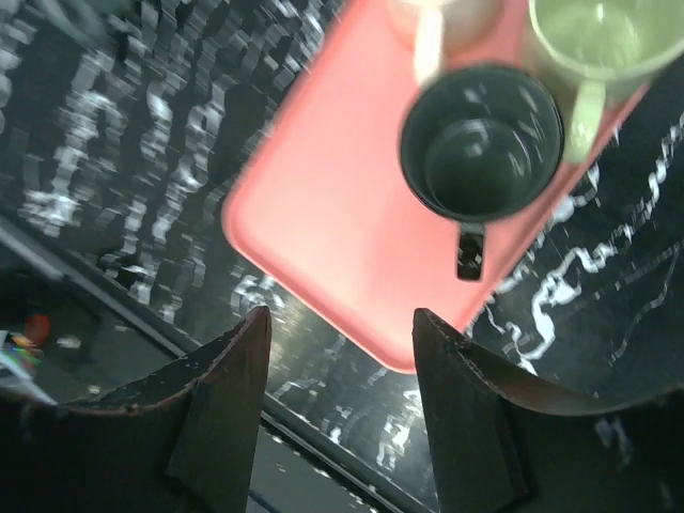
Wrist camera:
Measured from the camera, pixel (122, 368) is sixteen inches away.
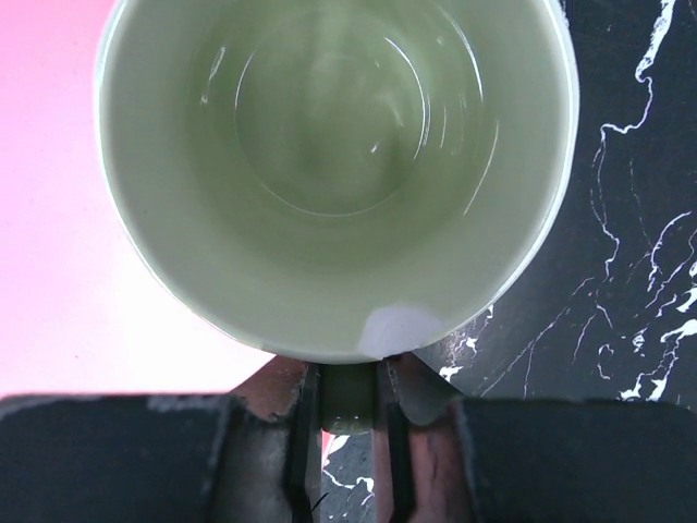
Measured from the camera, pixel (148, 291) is seven inches away.
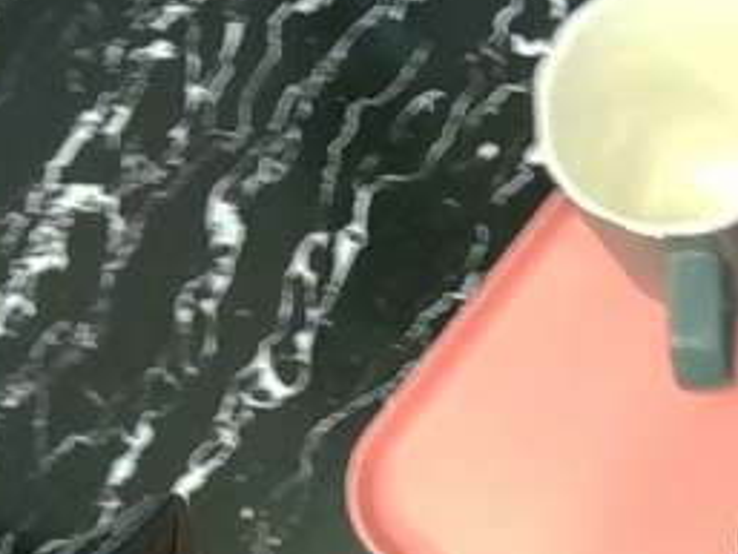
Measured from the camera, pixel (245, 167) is twenty inches away.
